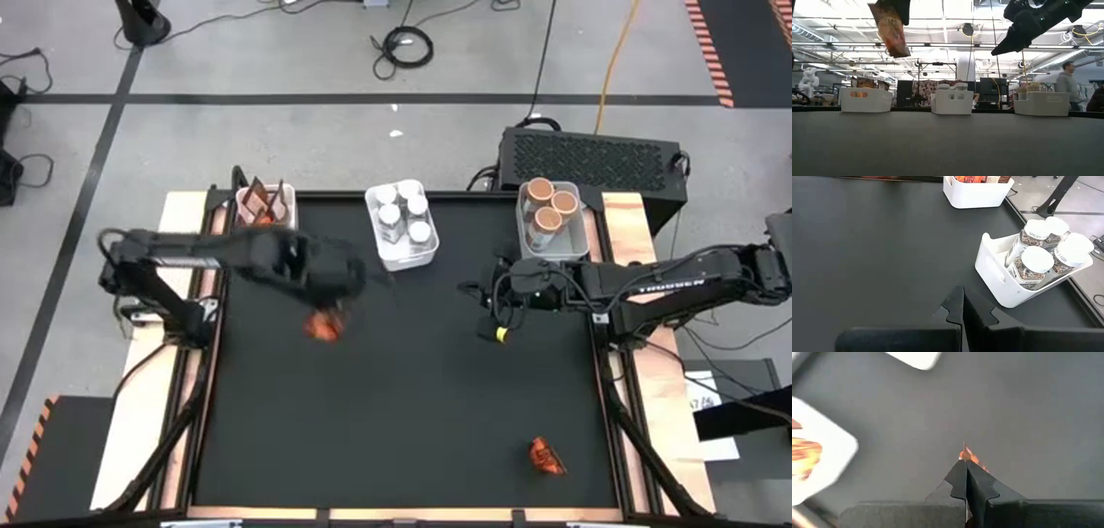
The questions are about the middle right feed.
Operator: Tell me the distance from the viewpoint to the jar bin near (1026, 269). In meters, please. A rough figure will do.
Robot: 0.24 m.
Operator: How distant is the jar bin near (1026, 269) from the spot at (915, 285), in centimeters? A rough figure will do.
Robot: 19 cm.
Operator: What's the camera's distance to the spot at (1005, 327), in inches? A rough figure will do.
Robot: 2 in.
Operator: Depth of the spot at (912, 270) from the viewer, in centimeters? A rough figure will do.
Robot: 32 cm.
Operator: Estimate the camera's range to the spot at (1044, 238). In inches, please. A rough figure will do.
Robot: 11 in.
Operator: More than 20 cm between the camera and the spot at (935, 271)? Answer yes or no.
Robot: Yes.
